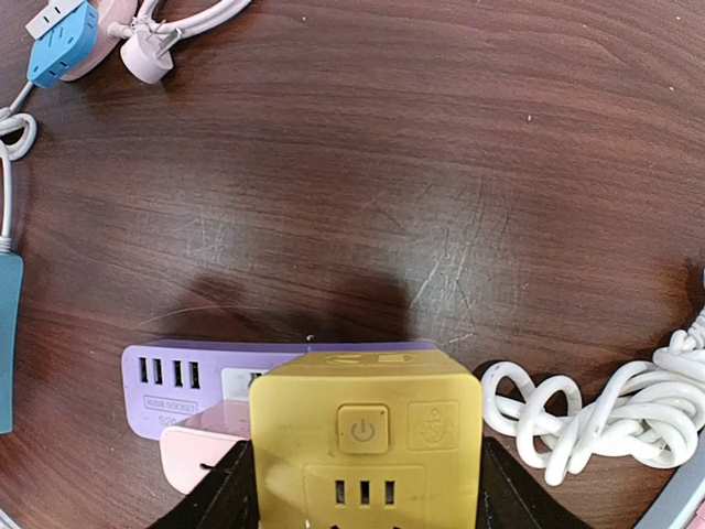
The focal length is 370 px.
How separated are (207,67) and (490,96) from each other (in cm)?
17.4

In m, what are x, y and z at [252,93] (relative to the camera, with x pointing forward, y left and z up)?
(0.198, 0.062, 0.099)

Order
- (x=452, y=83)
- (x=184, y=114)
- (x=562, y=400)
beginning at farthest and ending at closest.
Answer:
(x=184, y=114), (x=452, y=83), (x=562, y=400)

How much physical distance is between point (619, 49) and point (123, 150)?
331 mm

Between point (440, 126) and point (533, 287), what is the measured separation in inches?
3.68

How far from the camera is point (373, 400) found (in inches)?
3.33

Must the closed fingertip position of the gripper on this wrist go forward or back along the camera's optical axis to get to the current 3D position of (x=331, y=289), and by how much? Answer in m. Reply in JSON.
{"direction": "forward", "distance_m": 0.088}

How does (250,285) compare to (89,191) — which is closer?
(250,285)

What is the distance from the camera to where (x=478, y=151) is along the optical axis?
177 mm

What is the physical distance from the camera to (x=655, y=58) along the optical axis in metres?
0.167

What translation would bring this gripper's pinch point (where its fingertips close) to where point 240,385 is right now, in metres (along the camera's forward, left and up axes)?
(0.058, 0.052, 0.002)

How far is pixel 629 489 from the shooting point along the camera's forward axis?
14.6 centimetres

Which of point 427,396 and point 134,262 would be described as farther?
point 134,262

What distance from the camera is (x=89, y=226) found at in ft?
0.676

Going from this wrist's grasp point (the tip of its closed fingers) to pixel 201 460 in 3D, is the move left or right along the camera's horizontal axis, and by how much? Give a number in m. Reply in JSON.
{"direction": "left", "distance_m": 0.055}

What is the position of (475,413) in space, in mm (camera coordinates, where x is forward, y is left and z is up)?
(82, -28, -36)

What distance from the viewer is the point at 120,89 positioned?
0.216 meters

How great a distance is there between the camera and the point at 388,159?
18.3cm

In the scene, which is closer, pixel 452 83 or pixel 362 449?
pixel 362 449

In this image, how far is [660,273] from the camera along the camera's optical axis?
6.18 inches

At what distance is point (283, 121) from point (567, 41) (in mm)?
180

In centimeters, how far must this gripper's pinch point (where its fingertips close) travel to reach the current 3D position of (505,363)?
9.8

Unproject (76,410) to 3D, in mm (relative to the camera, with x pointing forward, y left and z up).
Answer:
(195, 196, -103)

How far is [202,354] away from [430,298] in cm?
10.8

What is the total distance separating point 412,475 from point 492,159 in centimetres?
15.1

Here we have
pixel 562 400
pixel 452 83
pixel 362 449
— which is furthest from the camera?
pixel 452 83

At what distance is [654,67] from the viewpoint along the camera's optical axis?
0.167 meters
